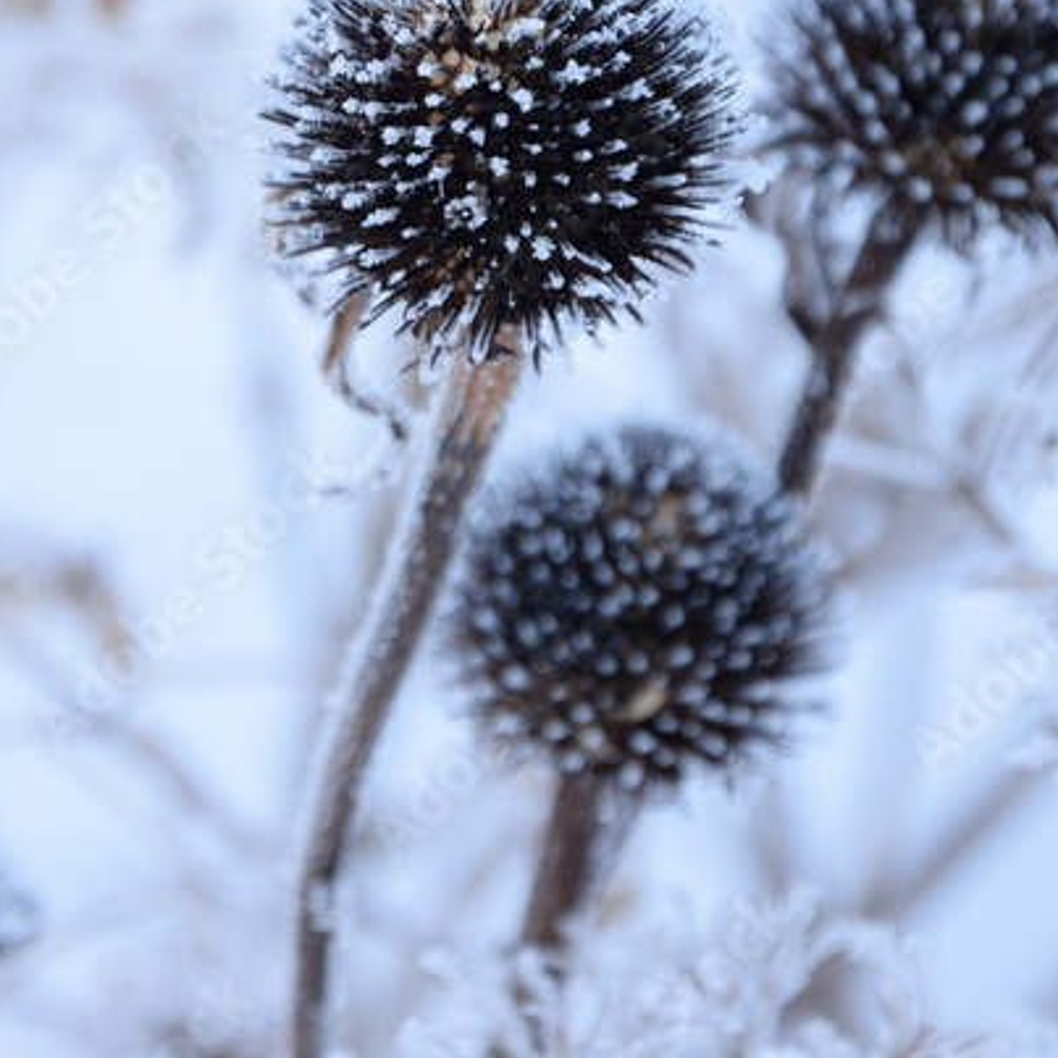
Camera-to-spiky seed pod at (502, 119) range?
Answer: About 128 mm.
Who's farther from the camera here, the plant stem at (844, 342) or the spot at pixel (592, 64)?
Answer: The plant stem at (844, 342).
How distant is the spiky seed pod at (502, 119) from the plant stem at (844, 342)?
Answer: About 48 mm.
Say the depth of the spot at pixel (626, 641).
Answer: About 153 mm.
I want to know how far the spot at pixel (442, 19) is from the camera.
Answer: About 130 mm.
